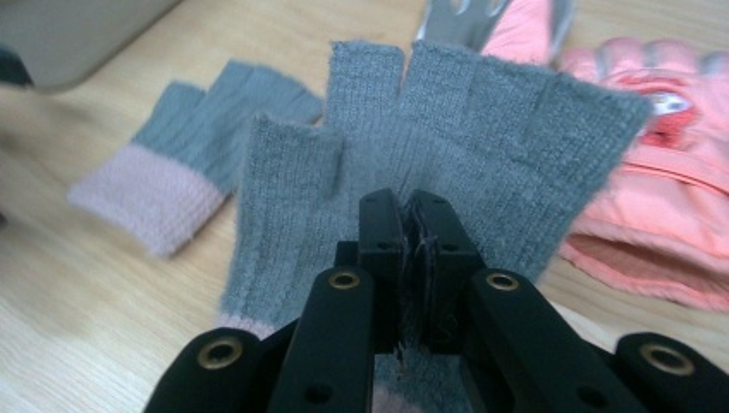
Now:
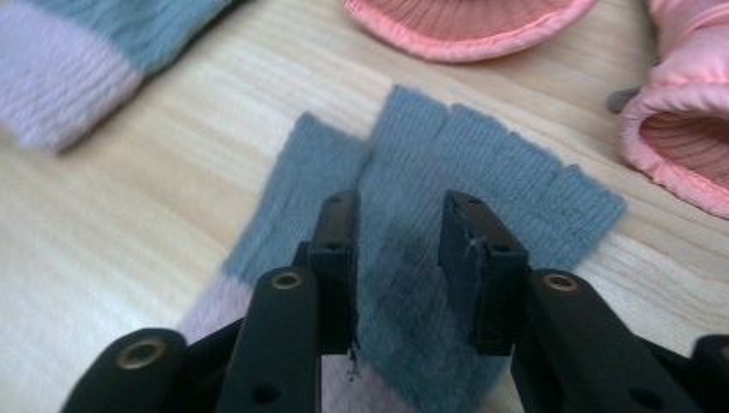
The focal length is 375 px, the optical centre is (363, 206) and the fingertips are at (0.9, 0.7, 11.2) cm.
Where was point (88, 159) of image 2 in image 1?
[188, 260]
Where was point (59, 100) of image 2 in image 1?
[174, 221]
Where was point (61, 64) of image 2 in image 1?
[173, 195]
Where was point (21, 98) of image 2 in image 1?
[151, 223]
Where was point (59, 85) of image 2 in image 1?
[174, 210]
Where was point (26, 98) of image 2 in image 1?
[154, 222]
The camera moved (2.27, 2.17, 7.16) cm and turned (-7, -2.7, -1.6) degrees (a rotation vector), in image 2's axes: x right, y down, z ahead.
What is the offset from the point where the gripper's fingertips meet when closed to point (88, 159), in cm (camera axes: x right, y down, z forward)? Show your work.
In image 1: (188, 260)
Lens distortion: small
Without the rotation = (188, 260) rotated by (7, 2.7, 1.6) degrees = (210, 209)
Disparity in x = 210 - 88 = 122 px
Pixels from centre = 210 - 363 = -153 px
Depth = (focal length · move right - pixels from centre · move ahead) / disparity = (375 · 2.27 - (-153) · 7.16) / 122 = (851.25 - (-1095.48)) / 122 = 1946.73 / 122 = 16.0 cm
Right of the camera ≈ -11.9 cm
Down from the camera ≈ -2.0 cm
From the fingertips = (right, down, depth) - fingertips = (-11.9, -2.0, 16.0) - (0.9, 0.7, 11.2) = (-12.8, -2.7, 4.8) cm
Between the fingers? no
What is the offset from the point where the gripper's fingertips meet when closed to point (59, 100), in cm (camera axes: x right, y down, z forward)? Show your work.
In image 1: (174, 221)
Lens distortion: small
Without the rotation = (174, 221) rotated by (7, 2.7, 1.6) degrees = (195, 170)
Disparity in x = 195 - 59 = 136 px
Pixels from centre = 195 - 363 = -168 px
Depth = (focal length · move right - pixels from centre · move ahead) / disparity = (375 · 2.27 - (-168) · 7.16) / 136 = (851.25 - (-1202.88)) / 136 = 2054.13 / 136 = 15.1 cm
Right of the camera ≈ -12.4 cm
Down from the camera ≈ -4.3 cm
From the fingertips = (right, down, depth) - fingertips = (-12.4, -4.3, 15.1) - (0.9, 0.7, 11.2) = (-13.3, -5.0, 3.9) cm
Between the fingers? no
